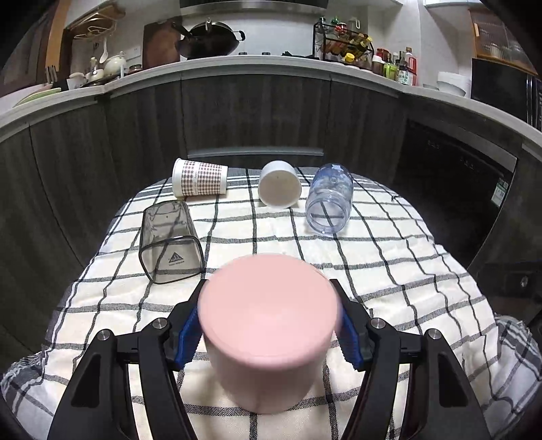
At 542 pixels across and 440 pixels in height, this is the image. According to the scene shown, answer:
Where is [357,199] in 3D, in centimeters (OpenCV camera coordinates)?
(17.4, -5.8, 37.7)

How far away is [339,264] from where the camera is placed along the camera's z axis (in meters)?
0.24

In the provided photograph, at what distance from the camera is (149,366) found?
4.9cm

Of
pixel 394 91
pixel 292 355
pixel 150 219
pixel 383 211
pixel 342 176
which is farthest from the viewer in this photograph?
pixel 394 91

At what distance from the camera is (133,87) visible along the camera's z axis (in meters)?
0.56

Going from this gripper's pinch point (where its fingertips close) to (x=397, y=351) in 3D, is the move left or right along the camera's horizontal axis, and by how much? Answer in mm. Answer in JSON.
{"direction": "right", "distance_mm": 46}

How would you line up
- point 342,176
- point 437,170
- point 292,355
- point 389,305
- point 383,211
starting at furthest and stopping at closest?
1. point 437,170
2. point 383,211
3. point 342,176
4. point 389,305
5. point 292,355

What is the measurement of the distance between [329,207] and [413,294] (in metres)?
0.16

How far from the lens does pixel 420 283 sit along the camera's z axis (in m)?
0.21

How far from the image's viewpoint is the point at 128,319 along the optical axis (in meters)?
0.16

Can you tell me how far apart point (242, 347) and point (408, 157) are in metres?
1.05

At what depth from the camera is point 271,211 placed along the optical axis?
327 millimetres

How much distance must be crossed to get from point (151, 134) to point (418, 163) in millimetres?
1164

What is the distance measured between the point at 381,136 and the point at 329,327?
1.02m

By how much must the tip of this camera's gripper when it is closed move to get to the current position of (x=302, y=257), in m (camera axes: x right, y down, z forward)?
(0.042, 0.000, 0.121)

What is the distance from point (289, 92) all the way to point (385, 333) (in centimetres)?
85.1

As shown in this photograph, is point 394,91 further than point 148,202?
Yes

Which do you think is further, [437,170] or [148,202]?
[437,170]

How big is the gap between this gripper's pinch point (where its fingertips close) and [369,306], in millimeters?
131

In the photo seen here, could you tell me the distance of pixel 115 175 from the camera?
76.5 cm

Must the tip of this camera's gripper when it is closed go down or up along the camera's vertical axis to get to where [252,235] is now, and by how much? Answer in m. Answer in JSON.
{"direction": "up", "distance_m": 0.027}

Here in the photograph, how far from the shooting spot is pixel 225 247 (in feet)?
0.86

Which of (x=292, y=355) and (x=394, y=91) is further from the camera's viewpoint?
(x=394, y=91)

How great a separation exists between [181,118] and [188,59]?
38.5 cm

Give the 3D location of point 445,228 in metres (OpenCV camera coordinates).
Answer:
(0.687, -0.004, 0.593)

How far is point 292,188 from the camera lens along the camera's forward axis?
318 millimetres

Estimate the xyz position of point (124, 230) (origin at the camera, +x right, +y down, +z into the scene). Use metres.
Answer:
(-0.232, 0.002, 0.278)
